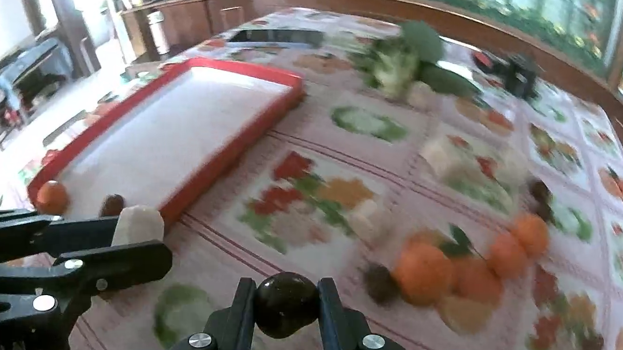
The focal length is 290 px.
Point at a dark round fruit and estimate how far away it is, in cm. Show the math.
Position in the image: (286, 300)
Opposite edges: (269, 277), (299, 328)
Size in pixels = √((299 − 269)² + (328 − 277)²) = 59 px
Actual size ≈ 2.4 cm
Distance = focal length × actual size ÷ size in pixels = 290 × 2.4 ÷ 59 = 11.8 cm
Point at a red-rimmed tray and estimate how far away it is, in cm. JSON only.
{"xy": [161, 148], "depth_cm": 28.4}
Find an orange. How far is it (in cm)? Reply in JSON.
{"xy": [422, 272], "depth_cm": 15.2}
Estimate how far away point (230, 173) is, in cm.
25.3
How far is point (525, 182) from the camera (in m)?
0.217
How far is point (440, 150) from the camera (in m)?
0.215
